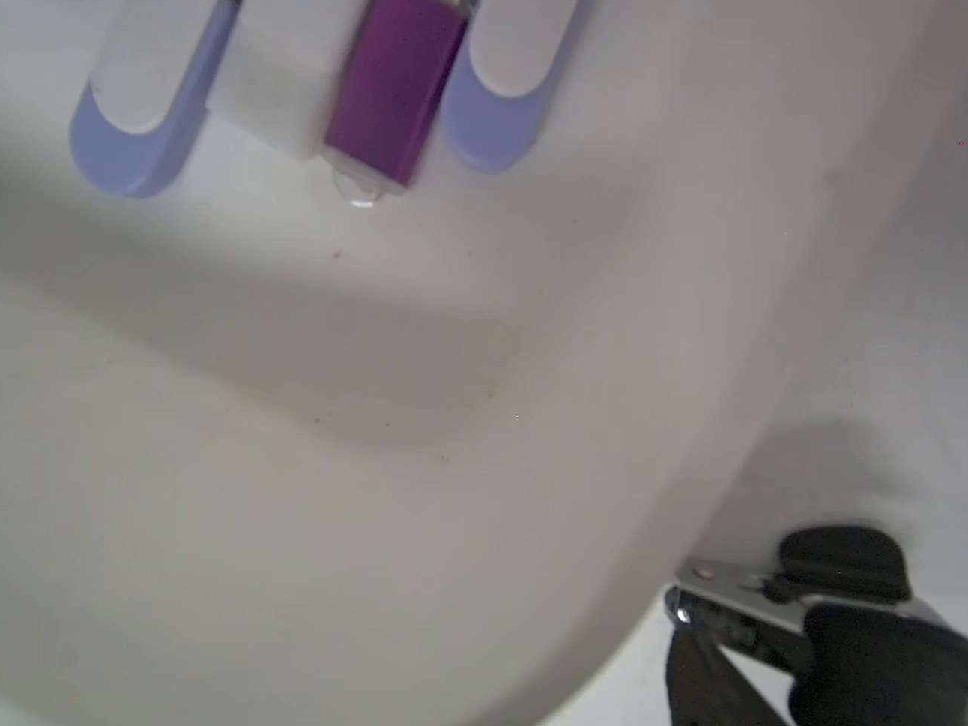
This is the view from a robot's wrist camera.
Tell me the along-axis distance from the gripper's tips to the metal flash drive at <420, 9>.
51 mm.
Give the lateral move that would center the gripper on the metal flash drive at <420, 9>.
13 mm left.
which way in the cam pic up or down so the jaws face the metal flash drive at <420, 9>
Up.
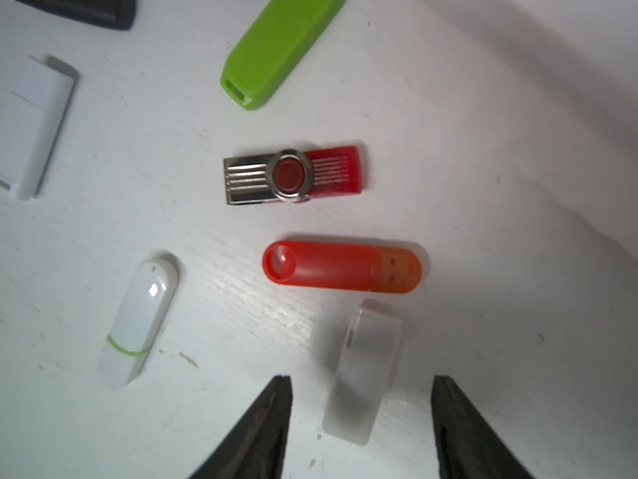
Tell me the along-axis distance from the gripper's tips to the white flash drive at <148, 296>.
27 mm.
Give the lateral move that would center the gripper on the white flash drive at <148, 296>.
87 mm left.
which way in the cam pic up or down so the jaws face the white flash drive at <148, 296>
Up.
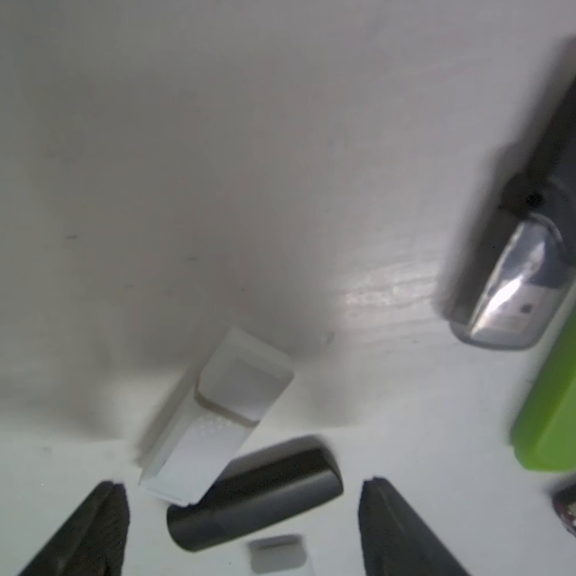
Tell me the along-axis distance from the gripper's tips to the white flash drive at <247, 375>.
16 mm.
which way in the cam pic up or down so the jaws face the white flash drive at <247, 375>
Up.
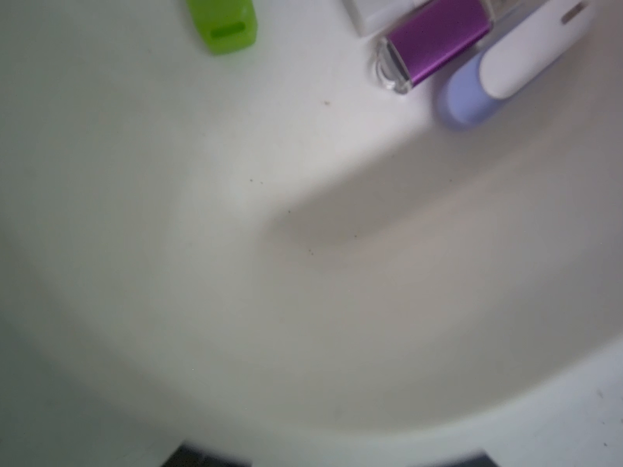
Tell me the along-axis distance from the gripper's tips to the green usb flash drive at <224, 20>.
30 mm.
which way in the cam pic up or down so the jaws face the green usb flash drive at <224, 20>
Up.
